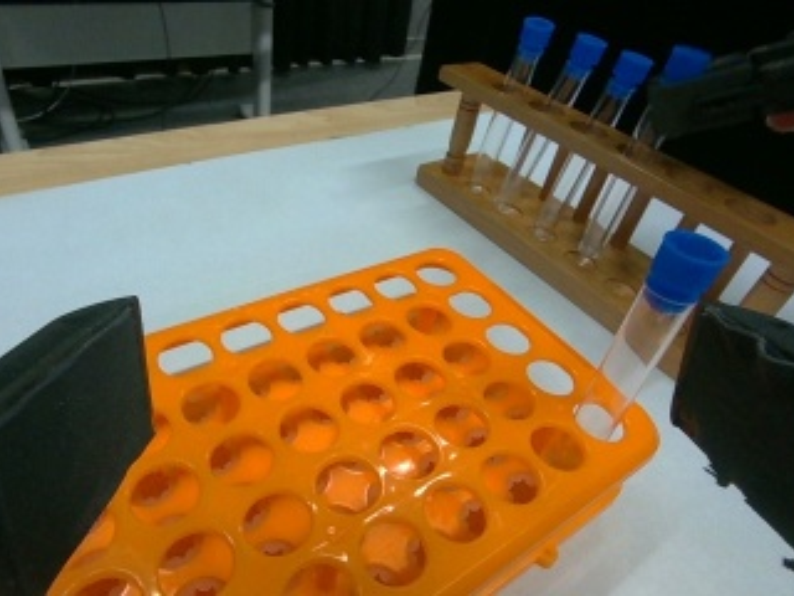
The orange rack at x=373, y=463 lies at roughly 16.1 cm from the camera.
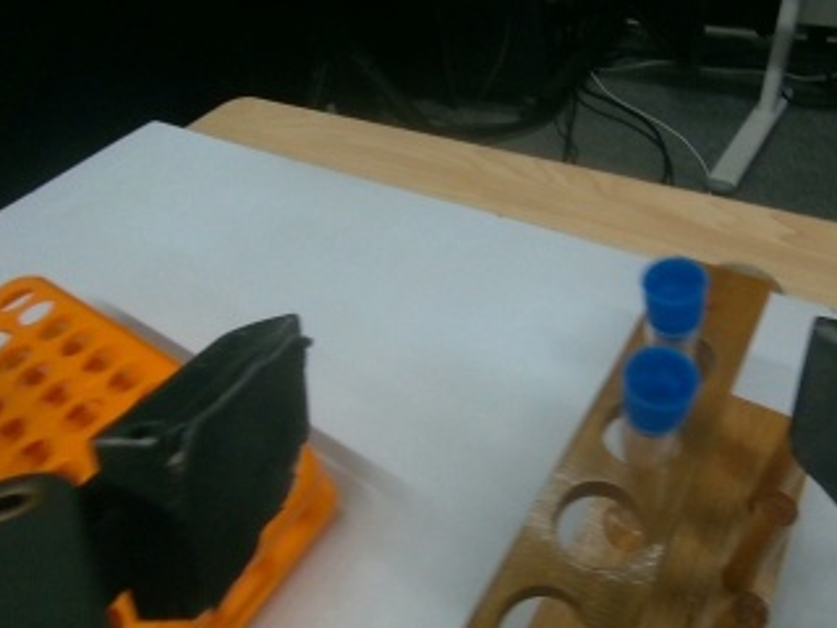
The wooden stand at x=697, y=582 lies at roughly 19.6 cm from the camera.
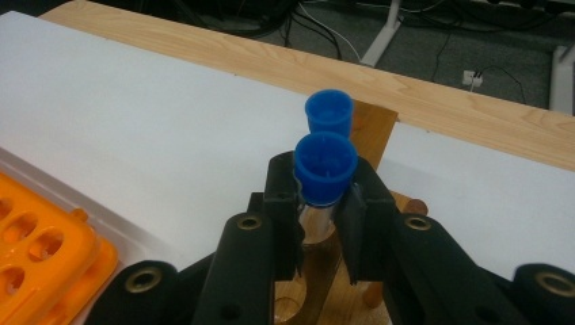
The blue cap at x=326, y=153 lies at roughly 8.7 cm from the camera.
